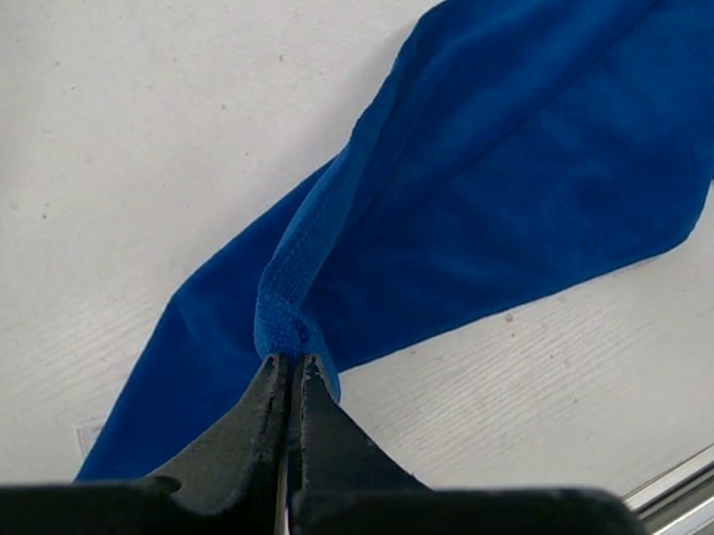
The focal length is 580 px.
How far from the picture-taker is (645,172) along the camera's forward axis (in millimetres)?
319

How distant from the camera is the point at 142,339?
0.31 metres

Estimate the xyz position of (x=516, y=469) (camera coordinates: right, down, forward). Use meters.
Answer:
(0.086, 0.110, 0.317)

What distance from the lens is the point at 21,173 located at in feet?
1.03

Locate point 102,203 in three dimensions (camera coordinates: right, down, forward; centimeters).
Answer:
(-14.3, -3.6, 31.7)

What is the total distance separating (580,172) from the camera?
327mm

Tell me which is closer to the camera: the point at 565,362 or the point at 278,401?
the point at 278,401

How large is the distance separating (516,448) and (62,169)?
11.69 inches

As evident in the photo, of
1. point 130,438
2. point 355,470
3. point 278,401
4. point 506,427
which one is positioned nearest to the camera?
point 355,470

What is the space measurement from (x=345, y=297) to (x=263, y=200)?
2.82 inches

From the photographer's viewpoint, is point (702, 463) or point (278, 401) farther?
point (702, 463)

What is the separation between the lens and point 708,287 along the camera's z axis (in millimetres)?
333

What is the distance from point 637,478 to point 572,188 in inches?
6.41

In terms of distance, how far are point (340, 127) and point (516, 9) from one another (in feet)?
0.39

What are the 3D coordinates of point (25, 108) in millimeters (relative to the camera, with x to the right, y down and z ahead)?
(-190, -91, 319)

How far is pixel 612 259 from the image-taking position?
324mm

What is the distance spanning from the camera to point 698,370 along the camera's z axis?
32.8cm

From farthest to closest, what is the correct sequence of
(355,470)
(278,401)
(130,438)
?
1. (130,438)
2. (278,401)
3. (355,470)

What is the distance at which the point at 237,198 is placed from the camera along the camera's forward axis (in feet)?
1.05

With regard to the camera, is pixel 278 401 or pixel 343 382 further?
pixel 343 382

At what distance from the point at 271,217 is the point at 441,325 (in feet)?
0.36

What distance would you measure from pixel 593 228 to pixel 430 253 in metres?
0.09

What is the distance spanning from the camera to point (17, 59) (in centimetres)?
32.1
